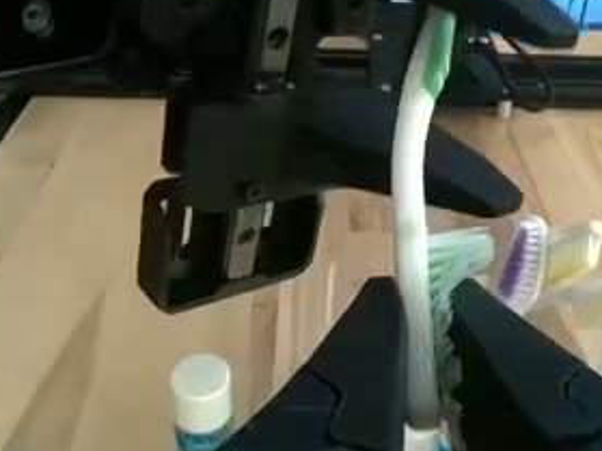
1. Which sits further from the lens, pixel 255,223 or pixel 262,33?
pixel 255,223
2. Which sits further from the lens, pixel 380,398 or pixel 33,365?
pixel 33,365
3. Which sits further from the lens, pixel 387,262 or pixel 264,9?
pixel 387,262
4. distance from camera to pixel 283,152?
17.0 cm
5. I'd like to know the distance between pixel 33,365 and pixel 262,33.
28.3 cm
